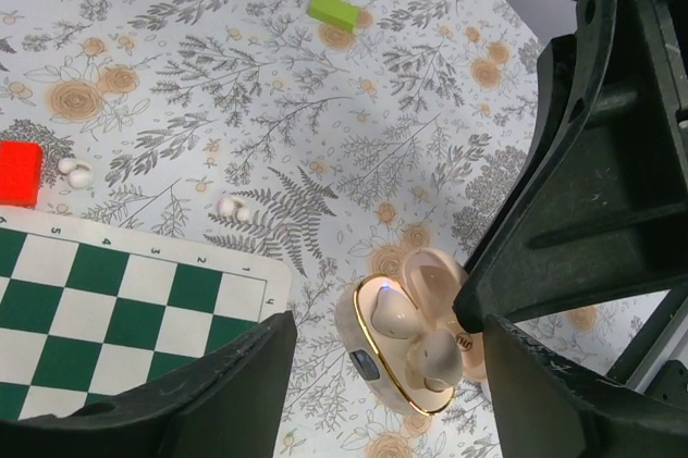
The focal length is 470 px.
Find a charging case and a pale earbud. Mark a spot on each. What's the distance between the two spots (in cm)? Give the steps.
Charging case: at (434, 276), depth ≈ 16.6 cm
Pale earbud: at (396, 321), depth ≈ 15.3 cm
Difference in the image plane ≈ 2.0 cm
Depth difference = 16.6 − 15.3 = 1.3 cm
Straight-line distance = √(difference in the image plane² + depth difference²) = √(2.0² + 1.3²) = 2.4 cm
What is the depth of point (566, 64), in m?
0.182
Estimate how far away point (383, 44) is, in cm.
52.6
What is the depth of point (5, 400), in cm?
32.9
